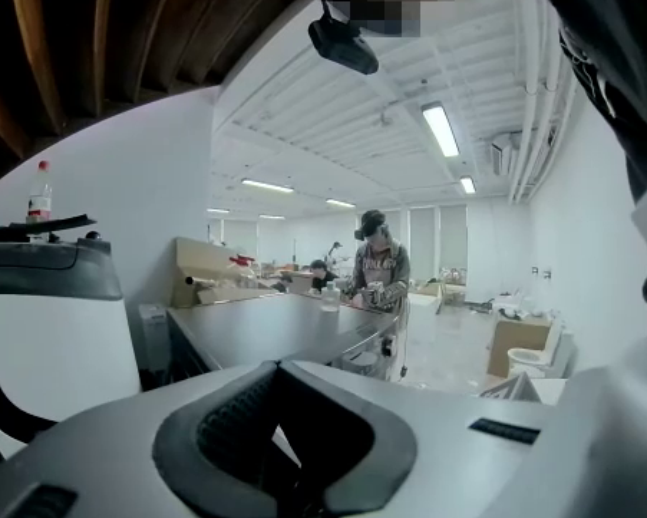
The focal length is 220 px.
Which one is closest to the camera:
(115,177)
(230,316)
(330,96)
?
(230,316)

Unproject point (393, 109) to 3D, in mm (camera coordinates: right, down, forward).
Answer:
(712, -1380, 1813)

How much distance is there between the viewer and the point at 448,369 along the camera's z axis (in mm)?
2214

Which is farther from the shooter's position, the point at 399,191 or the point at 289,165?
the point at 399,191

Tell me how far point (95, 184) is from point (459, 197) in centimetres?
603.9

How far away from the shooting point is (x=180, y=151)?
4.255 ft

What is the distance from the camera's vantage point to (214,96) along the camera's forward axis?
1.455m

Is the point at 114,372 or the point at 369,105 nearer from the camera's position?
the point at 114,372

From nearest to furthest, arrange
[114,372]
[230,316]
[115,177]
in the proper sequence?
1. [114,372]
2. [230,316]
3. [115,177]

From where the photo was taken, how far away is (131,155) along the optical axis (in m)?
1.004

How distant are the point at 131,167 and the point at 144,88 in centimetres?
60.1

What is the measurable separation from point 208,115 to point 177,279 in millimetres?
1401

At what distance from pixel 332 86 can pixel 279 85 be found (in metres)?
0.509

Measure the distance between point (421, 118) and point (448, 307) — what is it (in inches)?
156.77

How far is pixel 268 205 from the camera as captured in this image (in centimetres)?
489.5

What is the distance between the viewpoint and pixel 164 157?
3.949 ft

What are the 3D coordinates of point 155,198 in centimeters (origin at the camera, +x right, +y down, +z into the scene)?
(-115.9, -43.5, 119.8)

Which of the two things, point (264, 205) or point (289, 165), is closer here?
point (289, 165)

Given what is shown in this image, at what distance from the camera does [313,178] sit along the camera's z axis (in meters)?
4.353

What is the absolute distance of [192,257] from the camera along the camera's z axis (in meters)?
1.384

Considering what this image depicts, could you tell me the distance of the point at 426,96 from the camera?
1.749m

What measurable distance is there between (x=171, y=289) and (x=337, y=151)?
304.9 cm

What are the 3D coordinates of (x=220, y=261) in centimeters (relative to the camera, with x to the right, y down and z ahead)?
(-81.6, 2.5, 158.6)
